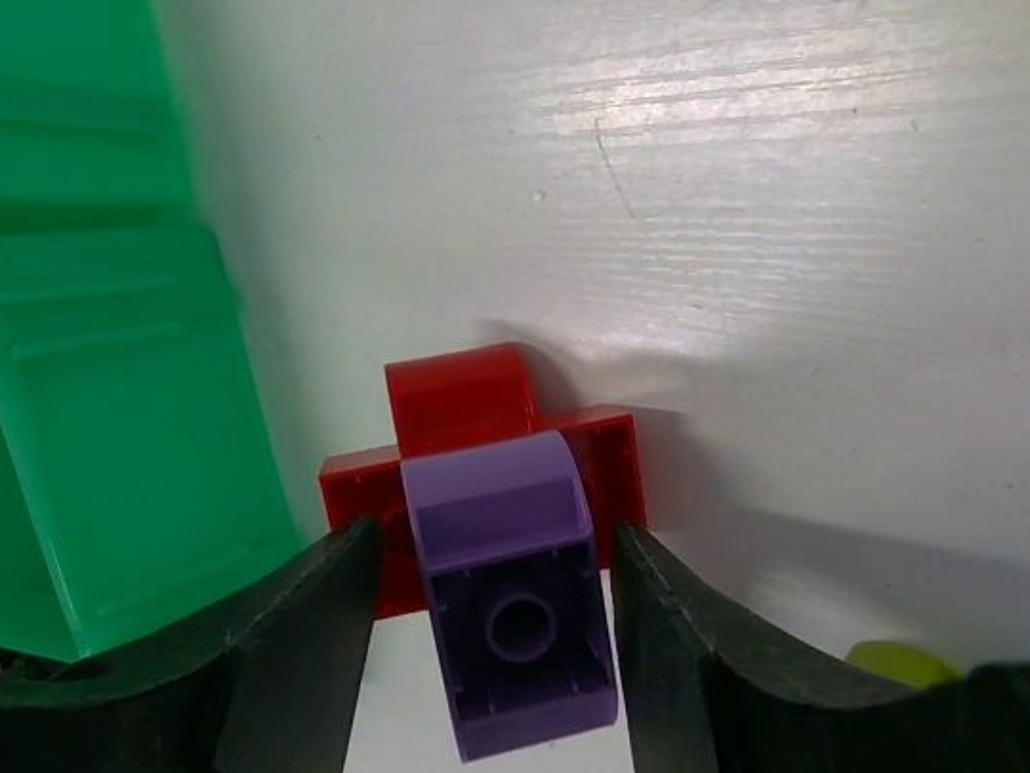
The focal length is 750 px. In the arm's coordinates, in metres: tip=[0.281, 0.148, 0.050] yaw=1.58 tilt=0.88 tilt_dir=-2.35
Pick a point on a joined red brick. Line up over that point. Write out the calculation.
Joined red brick: pixel (458, 397)
Spot straight below the gripper: (493, 533)
Offset right in the image: about -0.019 m
Offset up in the image: about 0.023 m
Image right, in the arm's axes = (cos(yaw), sin(yaw)) = (cos(1.58), sin(1.58)) = (-0.009, 1.000)
Image up, in the arm's axes = (-sin(yaw), cos(yaw)) = (-1.000, -0.009)
Move = offset right * image right + offset up * image up = -0.019 * (-0.009, 1.000) + 0.023 * (-1.000, -0.009) = (-0.023, -0.019) m
Goal = tip + move = (0.281, 0.148) + (-0.023, -0.019) = (0.258, 0.129) m
Distance to move = sqrt((-0.023)^2 + (-0.019)^2) = 0.030 m
Lined up already (within 0.02 m)? 0.030 >= 0.02, so no
